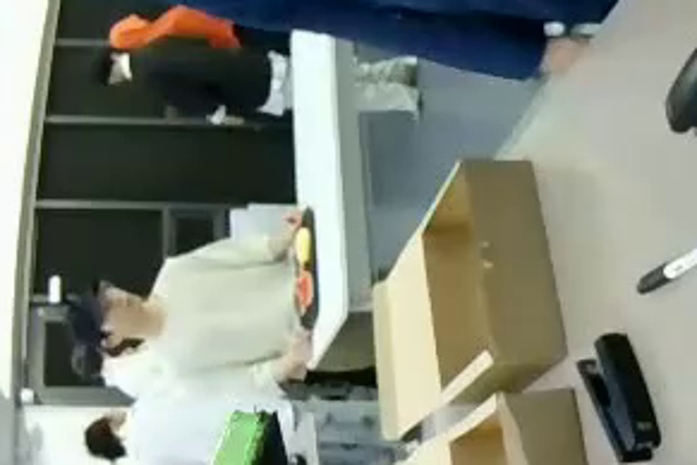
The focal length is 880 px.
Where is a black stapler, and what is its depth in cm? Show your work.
Pixel: (614, 379)
Opposite edges: (597, 338), (645, 458)
Size in the image = √((645 − 597)² + (458 − 338)²) = 129 px
True size ≈ 11.9 cm
Distance = focal length × true size / size in the image = 880 × 11.9 / 129 = 81.2 cm
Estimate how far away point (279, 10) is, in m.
0.897
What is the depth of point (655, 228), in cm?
76.1
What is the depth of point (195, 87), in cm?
380.8
